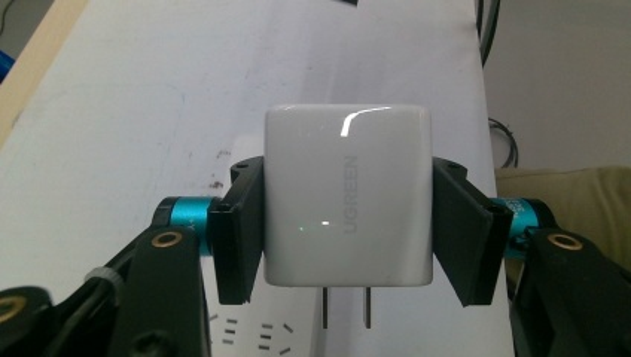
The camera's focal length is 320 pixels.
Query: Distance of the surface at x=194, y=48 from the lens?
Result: Relative to the camera, the surface at x=194, y=48 sits at a depth of 37.5 cm.
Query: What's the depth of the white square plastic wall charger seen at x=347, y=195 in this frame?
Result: The depth at the white square plastic wall charger seen at x=347, y=195 is 9.1 cm.
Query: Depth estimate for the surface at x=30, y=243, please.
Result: The image puts the surface at x=30, y=243 at a depth of 30.0 cm.
